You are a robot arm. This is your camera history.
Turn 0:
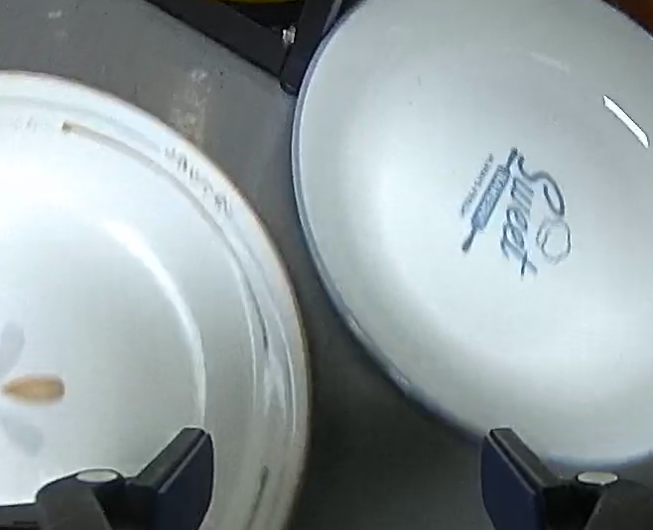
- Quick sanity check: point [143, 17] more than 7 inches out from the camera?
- Yes.
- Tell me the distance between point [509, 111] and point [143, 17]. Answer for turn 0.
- 6.1 inches.
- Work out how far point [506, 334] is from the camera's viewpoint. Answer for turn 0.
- 10.6 inches.
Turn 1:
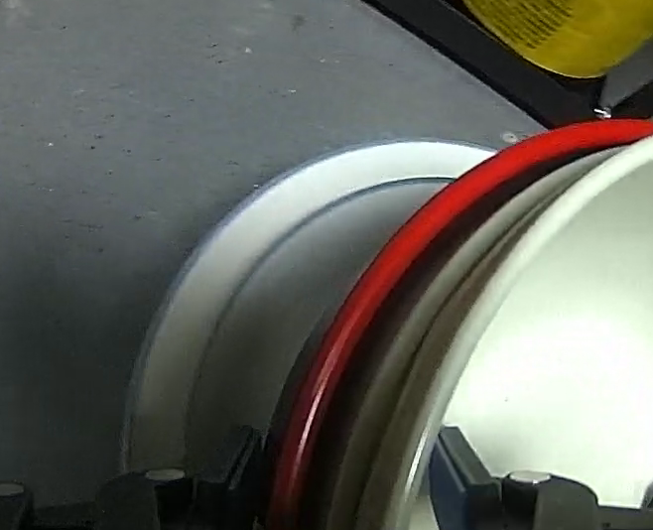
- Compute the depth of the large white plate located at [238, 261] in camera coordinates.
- 7.9 inches.
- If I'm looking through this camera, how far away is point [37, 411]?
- 8.1 inches.
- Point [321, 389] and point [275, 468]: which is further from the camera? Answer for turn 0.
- Point [321, 389].
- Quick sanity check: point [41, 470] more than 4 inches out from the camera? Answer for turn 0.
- Yes.
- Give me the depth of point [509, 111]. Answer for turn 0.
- 11.7 inches.
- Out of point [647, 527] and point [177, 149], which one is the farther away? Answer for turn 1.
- Point [177, 149].
